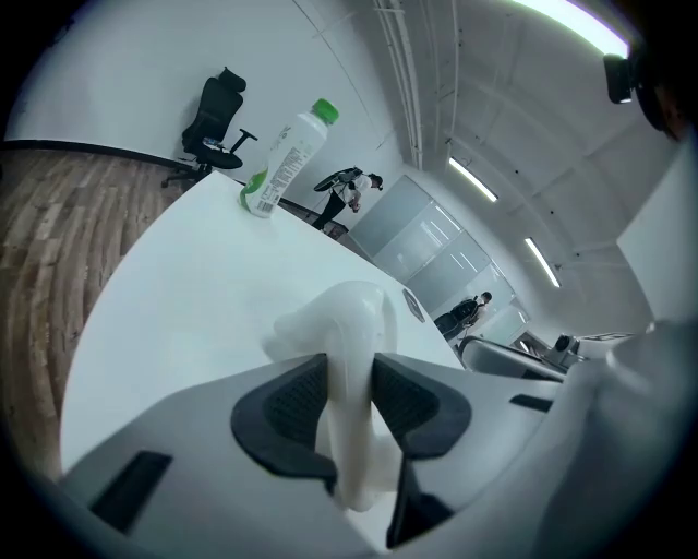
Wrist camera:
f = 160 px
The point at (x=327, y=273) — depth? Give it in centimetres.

29.6 centimeters

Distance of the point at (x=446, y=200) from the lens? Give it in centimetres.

370.0 centimeters

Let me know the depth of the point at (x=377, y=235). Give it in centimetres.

454.2 centimeters

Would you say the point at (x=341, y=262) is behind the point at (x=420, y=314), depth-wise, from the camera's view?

No

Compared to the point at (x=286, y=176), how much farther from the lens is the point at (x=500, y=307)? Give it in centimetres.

317.7 centimeters

